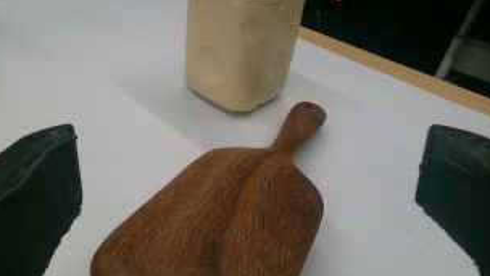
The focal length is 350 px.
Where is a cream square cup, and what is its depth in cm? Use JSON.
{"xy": [245, 2], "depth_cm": 25.7}
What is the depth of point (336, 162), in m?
0.275
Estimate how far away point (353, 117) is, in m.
0.335
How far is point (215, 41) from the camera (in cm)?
28.7
